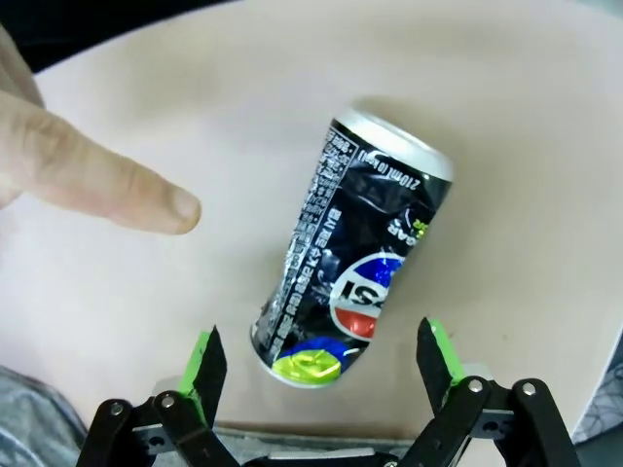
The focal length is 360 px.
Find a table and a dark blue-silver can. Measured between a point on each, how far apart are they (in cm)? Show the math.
Table: at (545, 136), depth ≈ 13.8 cm
Dark blue-silver can: at (360, 253), depth ≈ 12.7 cm
Difference in the image plane ≈ 10.8 cm
Depth difference = 13.8 - 12.7 = 1.1 cm
Straight-line distance = √(difference in the image plane² + depth difference²) = √(10.8² + 1.1²) = 10.9 cm
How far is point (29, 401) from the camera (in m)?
0.265
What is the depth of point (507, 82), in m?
0.133
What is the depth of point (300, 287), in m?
0.135
